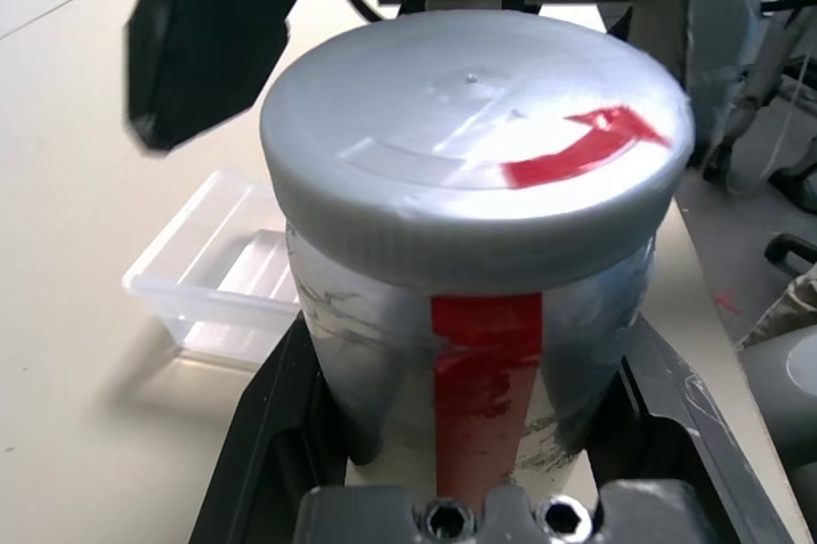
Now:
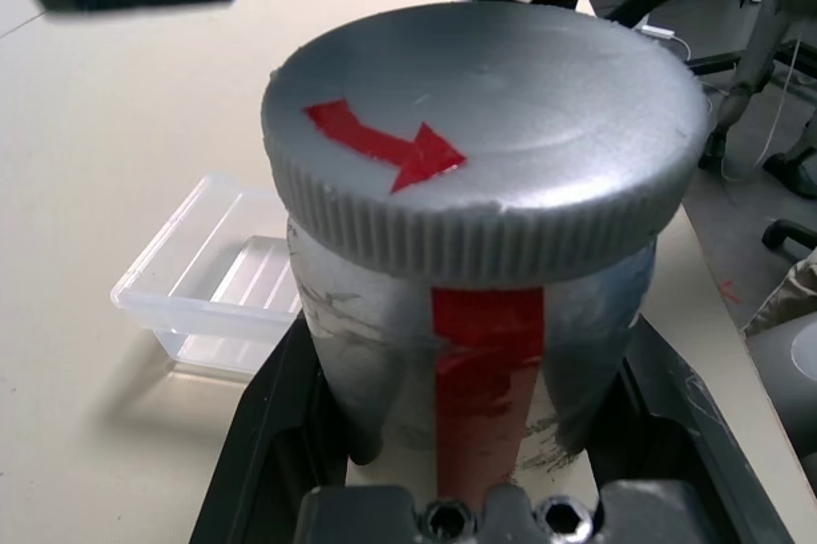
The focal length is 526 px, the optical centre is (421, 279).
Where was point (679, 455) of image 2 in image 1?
on the gripper
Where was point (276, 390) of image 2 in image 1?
on the gripper
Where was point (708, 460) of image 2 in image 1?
on the gripper
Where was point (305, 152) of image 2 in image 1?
moved
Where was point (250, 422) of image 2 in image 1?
on the gripper
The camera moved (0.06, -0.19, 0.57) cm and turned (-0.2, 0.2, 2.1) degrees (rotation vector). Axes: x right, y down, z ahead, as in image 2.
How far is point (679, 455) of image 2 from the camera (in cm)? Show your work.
Match in image 1: it moves with the camera, so can't triangulate
Estimated depth: about 7.5 cm
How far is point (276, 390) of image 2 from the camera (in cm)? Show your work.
Match in image 1: it moves with the camera, so can't triangulate
Estimated depth: about 8.5 cm
